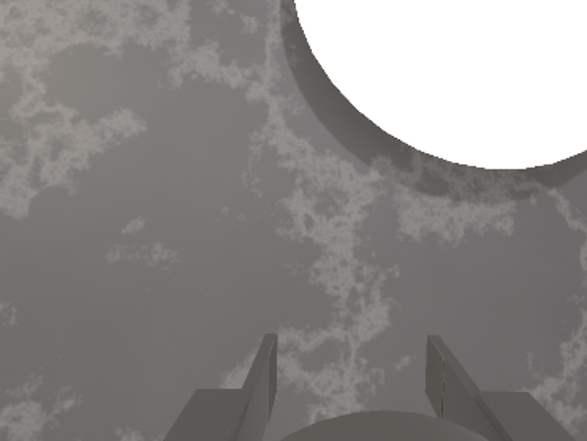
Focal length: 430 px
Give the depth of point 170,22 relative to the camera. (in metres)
0.237 m
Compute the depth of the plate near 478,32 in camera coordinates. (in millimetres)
241 mm
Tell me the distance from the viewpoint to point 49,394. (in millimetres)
197 mm
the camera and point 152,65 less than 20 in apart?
yes
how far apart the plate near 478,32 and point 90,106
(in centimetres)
21.6 cm
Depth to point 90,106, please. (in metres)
0.225 m
